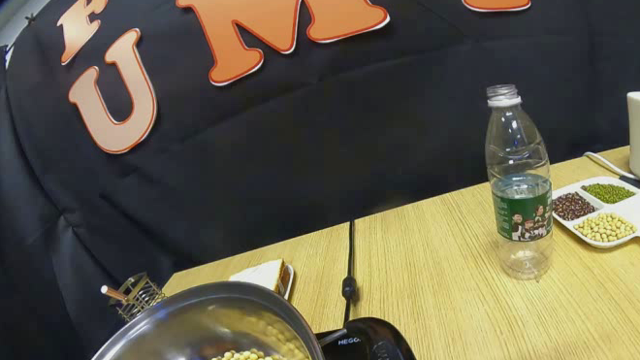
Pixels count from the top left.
* **the spot at pixel [255, 182] camera range:** 621 mm
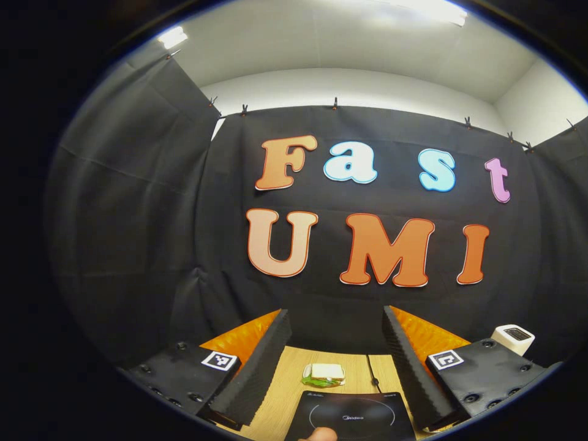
* **the spot at pixel [418, 309] camera range:** 554 mm
